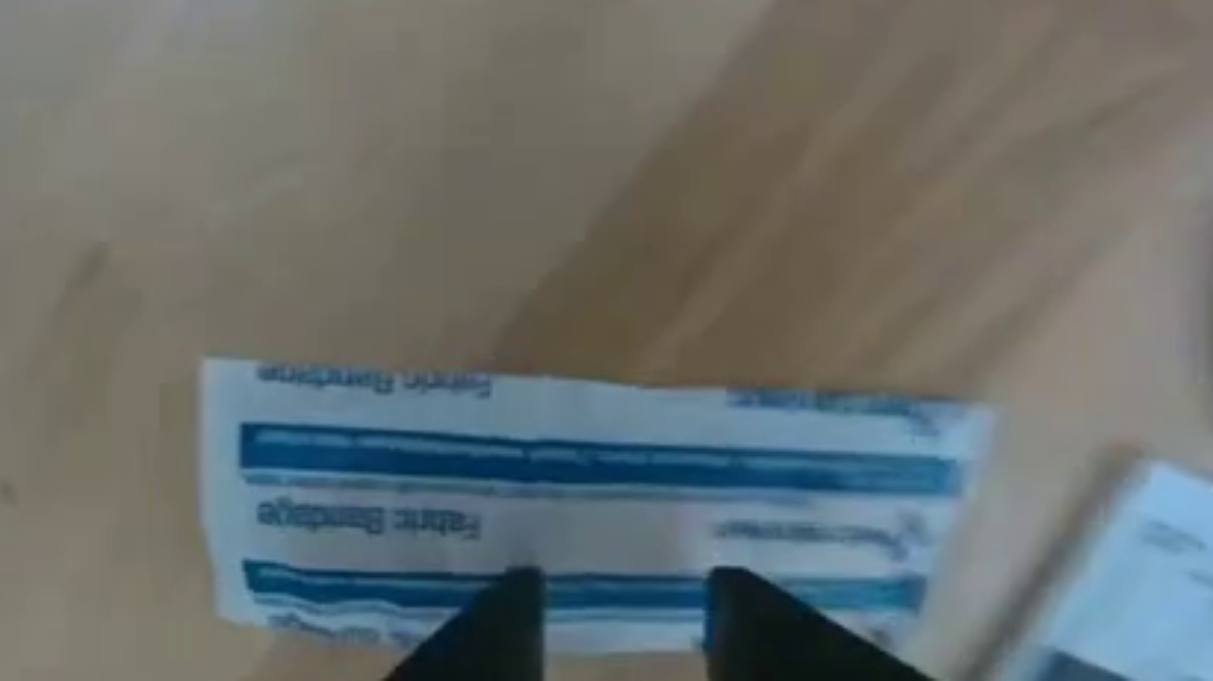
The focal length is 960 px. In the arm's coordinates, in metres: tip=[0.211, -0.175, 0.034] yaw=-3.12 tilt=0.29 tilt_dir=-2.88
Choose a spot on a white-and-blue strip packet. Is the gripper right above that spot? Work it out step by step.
White-and-blue strip packet: pixel (582, 496)
Going straight down, the gripper lands at: (598, 578)
Offset right in the picture ≈ -0.002 m
Offset up in the picture ≈ 0.011 m
Picture right, in the arm's axes = (cos(yaw), sin(yaw)) = (cos(-3.12), sin(-3.12)) = (-1.000, -0.022)
Picture up, in the arm's axes = (-sin(yaw), cos(yaw)) = (0.022, -1.000)
Move = offset right · picture right + offset up · picture up = -0.002 · (-1.000, -0.022) + 0.011 · (0.022, -1.000) = (0.002, -0.011) m
Target = tip + move = (0.211, -0.175) + (0.002, -0.011) = (0.213, -0.186) m
Distance to move = √(0.002² + (-0.011)²) = 0.011 m
Lined up (within 0.02 m)? 0.011 < 0.02, so yes
